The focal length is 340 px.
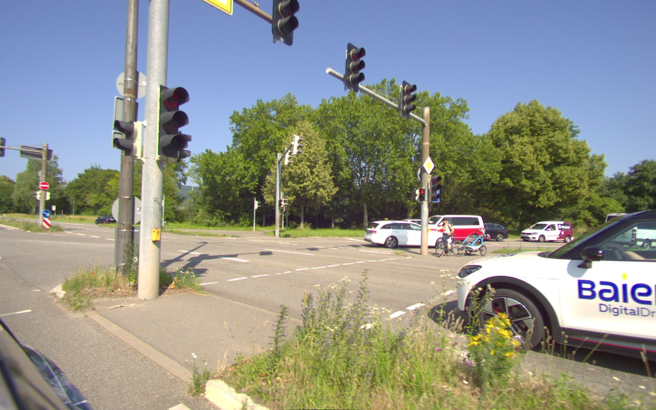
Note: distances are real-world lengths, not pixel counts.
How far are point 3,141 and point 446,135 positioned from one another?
134 ft

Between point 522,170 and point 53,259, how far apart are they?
127ft

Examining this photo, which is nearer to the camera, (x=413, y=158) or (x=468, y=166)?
(x=468, y=166)

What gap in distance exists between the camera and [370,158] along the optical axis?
43.9 metres

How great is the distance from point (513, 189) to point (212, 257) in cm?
3744

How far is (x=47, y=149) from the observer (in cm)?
2653

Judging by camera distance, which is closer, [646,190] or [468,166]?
[468,166]

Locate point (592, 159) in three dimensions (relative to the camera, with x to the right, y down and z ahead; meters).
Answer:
(29.86, -4.81, 37.76)

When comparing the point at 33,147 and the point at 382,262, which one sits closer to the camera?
the point at 382,262

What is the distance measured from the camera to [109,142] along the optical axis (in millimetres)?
6517

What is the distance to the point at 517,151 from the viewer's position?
35948mm

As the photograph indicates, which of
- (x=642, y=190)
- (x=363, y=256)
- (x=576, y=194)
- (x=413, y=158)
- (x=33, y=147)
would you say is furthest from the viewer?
(x=642, y=190)

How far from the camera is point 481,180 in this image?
40.8 meters

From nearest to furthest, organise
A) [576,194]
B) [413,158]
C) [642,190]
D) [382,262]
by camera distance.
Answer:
[382,262] → [576,194] → [413,158] → [642,190]

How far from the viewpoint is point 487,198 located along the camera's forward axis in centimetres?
4010

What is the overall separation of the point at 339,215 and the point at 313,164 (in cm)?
1508

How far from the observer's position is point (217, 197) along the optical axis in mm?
46623

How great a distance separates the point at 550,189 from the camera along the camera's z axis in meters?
36.0

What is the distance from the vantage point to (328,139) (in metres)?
36.9

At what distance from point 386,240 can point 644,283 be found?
15.3m

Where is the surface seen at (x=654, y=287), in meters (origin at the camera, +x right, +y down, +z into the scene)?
(2.97, 0.72, 3.05)

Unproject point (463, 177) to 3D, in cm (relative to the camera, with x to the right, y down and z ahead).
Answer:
(1594, -288, 3876)

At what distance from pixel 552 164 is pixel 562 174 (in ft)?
12.0
